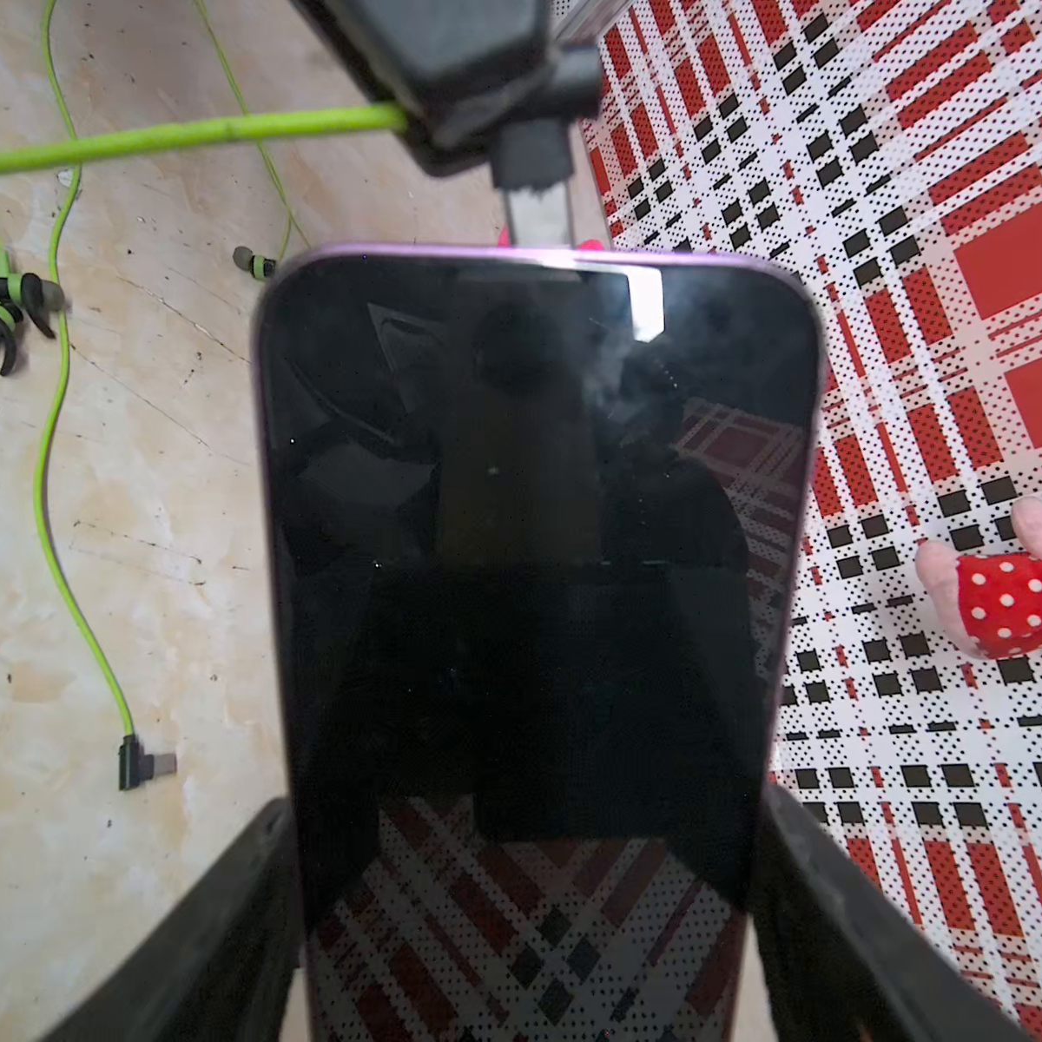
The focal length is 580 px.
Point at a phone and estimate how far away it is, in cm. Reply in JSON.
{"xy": [538, 421], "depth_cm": 7.4}
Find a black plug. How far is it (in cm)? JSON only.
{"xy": [139, 765], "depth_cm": 24.9}
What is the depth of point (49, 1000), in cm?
21.4
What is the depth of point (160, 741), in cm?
26.1
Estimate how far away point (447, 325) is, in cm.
7.2
